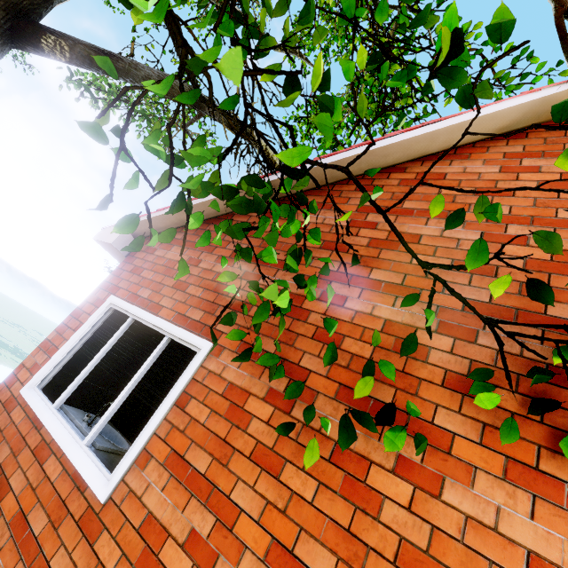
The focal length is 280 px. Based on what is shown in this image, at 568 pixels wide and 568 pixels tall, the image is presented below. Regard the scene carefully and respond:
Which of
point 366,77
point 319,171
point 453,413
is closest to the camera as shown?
point 453,413

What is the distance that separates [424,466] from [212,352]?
186 cm

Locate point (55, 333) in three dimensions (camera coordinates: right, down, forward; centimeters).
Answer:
(-300, 65, 372)

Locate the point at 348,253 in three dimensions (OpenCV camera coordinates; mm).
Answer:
(657, -313, 2900)

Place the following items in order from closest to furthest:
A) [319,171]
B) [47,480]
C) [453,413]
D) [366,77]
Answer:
[453,413]
[47,480]
[319,171]
[366,77]

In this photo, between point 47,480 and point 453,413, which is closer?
point 453,413

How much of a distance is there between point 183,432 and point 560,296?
2977 mm

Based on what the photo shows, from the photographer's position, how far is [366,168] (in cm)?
359

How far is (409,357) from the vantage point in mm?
2074

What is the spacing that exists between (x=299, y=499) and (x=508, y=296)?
2032mm

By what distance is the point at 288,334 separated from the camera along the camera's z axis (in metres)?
2.54

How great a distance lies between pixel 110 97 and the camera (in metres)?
7.45

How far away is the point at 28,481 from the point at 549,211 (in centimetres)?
508

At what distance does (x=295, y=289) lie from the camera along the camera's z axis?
2.83 meters

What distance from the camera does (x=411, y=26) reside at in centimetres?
150

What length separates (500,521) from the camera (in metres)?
1.43

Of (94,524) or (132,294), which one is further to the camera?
(132,294)

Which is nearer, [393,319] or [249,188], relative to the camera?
[249,188]

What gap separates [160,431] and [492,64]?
3130 mm

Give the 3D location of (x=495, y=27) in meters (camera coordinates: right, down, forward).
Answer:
(0.83, -1.01, 1.12)

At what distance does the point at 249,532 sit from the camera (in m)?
1.74

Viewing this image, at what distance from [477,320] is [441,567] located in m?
1.46

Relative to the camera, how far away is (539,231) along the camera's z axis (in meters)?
1.46
